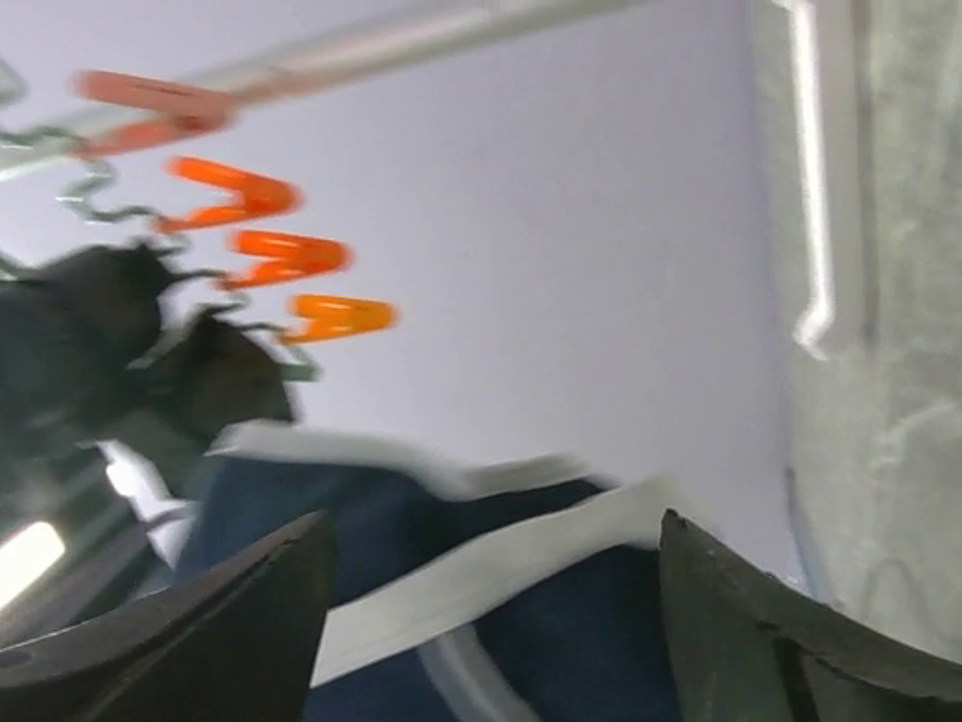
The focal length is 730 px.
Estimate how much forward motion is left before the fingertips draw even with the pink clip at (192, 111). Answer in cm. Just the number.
22.1
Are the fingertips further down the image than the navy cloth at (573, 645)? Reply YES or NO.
NO
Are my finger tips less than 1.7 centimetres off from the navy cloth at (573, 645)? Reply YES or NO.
NO
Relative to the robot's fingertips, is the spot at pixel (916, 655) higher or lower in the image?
lower
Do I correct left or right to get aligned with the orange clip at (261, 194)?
left
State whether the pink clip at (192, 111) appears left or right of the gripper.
left
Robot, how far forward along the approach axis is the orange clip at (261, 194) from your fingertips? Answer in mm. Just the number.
228
